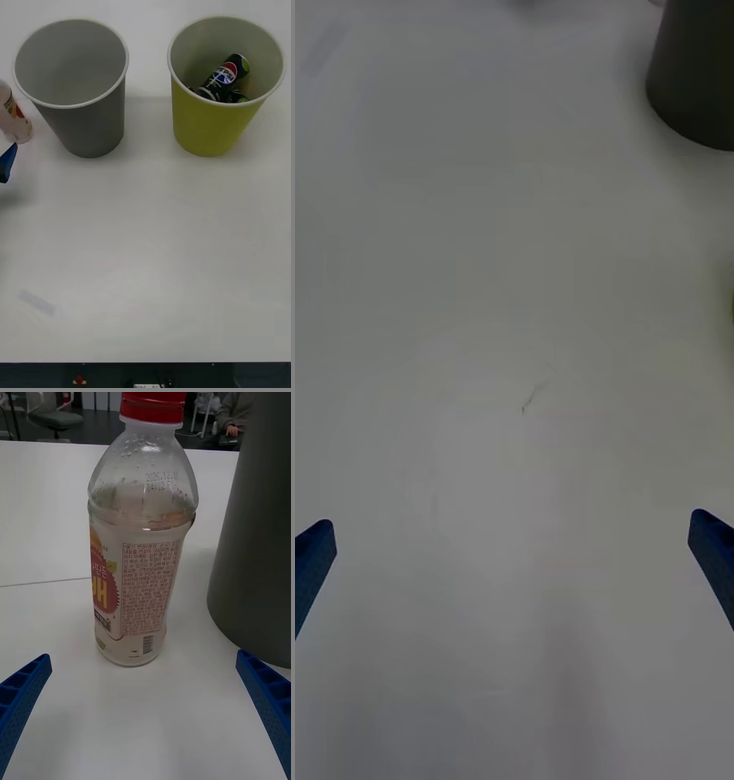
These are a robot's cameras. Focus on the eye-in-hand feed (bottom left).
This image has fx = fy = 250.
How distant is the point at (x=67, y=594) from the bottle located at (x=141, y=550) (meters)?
0.167 m or so.
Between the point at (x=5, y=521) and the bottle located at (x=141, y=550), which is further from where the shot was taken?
My answer is the point at (x=5, y=521).
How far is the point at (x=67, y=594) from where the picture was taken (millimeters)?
The point at (x=67, y=594) sits about 283 mm away.
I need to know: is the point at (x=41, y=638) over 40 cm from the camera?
Nope
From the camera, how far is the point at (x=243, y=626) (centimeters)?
The depth is 23.7 cm.
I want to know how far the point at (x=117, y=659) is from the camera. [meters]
It's roughly 0.218 m from the lens.
